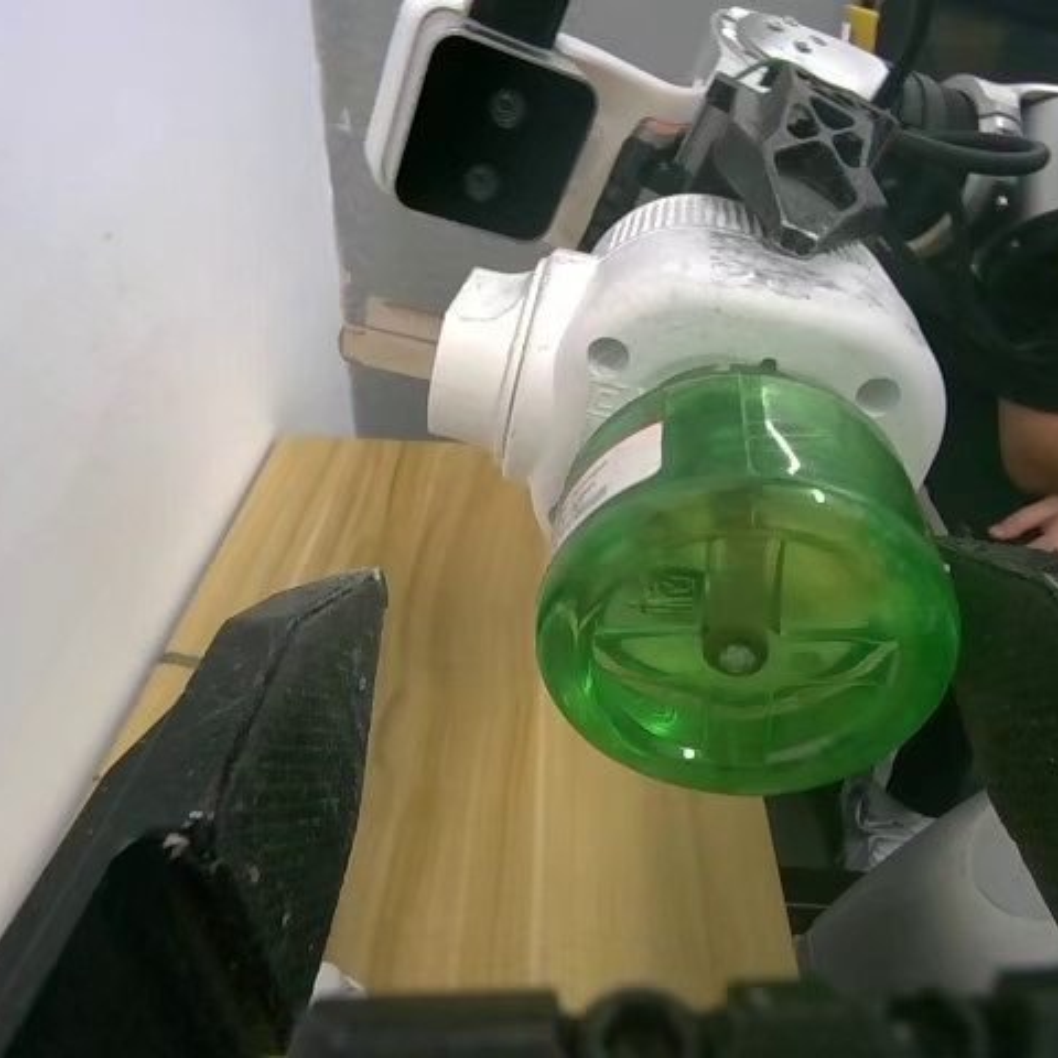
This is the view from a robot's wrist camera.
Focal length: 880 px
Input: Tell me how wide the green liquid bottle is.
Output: 1.6 inches
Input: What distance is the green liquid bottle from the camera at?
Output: 3.6 inches
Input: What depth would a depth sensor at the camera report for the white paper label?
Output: 3.8 inches
